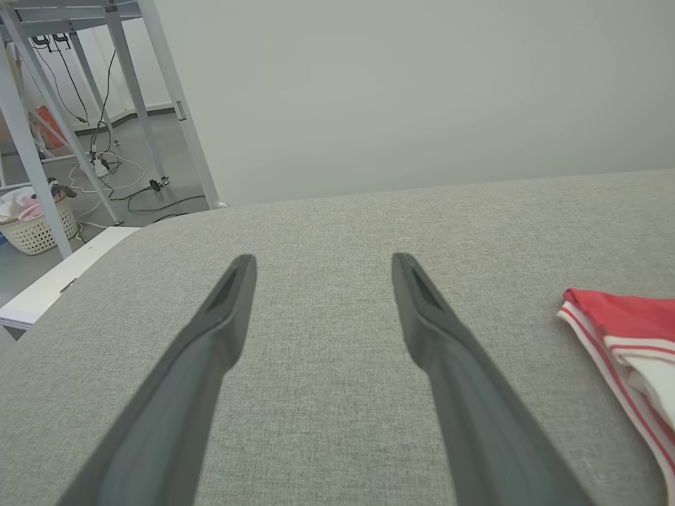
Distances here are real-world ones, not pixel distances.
### Compute the norm of the vector from the spot at pixel (474, 82) to the spot at pixel (271, 135).
Around 35.0 cm.

### Compute the norm of the vector from the spot at pixel (462, 147) to the spot at pixel (469, 27).
Around 18.2 cm.

### Compute the norm of the vector from the spot at pixel (458, 257) to the spot at pixel (53, 155).
Around 296.7 cm.

### Is the spot at pixel (271, 135) set back farther from the camera than the spot at pixel (623, 290)? Return a boolean.
True

### Where along the depth axis is the spot at pixel (462, 147), counting from the camera?
Around 60.6 cm.

### how far away is the spot at pixel (469, 27) from the camera in this shot
Around 49.8 cm.

### Range to the spot at pixel (53, 155)?
Around 223.5 cm.

